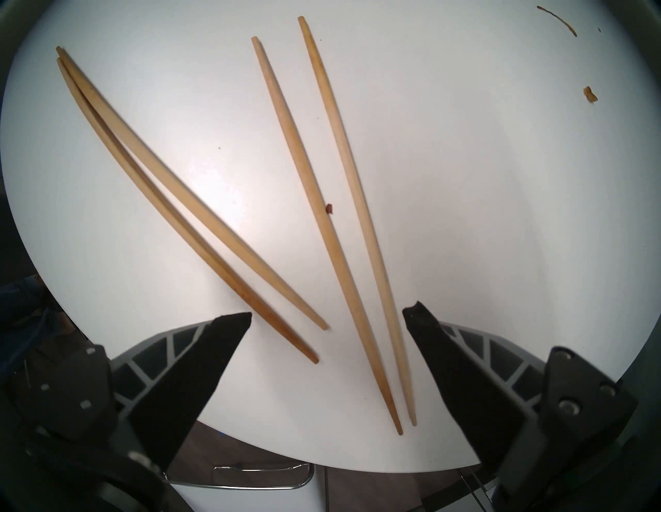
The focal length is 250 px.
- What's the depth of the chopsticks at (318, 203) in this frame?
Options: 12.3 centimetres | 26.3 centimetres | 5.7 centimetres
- 12.3 centimetres
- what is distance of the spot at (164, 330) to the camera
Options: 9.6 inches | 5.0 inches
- 5.0 inches
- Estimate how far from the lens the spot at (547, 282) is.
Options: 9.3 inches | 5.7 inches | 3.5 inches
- 5.7 inches
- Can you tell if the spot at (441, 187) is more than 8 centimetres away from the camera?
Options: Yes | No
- Yes
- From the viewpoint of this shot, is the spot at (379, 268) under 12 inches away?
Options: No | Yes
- Yes
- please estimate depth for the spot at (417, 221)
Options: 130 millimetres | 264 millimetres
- 130 millimetres
